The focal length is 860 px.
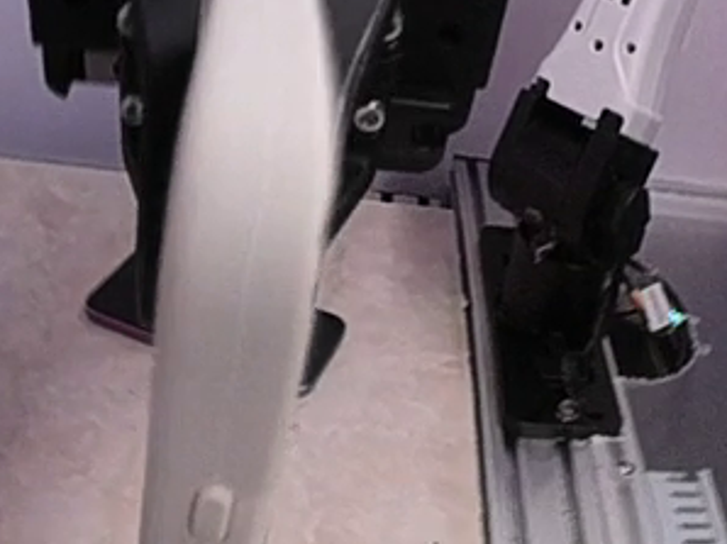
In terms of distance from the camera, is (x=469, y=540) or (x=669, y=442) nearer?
(x=469, y=540)

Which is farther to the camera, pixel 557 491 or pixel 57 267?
pixel 57 267

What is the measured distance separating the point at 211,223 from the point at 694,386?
49.4 centimetres

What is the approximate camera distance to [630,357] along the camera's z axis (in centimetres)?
52.7

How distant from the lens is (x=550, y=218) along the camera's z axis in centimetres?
46.3

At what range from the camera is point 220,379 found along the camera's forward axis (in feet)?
0.25

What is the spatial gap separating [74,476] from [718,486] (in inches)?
13.34

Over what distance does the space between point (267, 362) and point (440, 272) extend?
1.688ft

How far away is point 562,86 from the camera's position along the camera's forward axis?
447 millimetres

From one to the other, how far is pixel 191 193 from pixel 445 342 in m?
0.46

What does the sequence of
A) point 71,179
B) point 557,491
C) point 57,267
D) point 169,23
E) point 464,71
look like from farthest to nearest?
1. point 71,179
2. point 57,267
3. point 557,491
4. point 464,71
5. point 169,23

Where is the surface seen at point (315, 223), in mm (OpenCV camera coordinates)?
(-4, -4, 77)

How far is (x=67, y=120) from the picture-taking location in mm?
707

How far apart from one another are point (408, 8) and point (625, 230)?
12.72 inches

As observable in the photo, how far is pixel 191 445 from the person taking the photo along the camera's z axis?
0.251ft

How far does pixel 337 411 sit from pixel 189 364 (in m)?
0.40

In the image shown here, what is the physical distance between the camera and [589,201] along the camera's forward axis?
0.45 metres

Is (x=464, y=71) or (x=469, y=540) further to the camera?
(x=469, y=540)

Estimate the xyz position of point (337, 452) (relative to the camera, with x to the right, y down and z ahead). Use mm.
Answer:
(-12, 93, 441)

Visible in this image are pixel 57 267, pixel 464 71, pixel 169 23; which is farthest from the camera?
pixel 57 267

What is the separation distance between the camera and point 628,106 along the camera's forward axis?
0.43 m

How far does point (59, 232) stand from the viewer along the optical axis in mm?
567

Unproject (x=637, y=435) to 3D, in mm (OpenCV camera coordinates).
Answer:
(157, 94, 471)
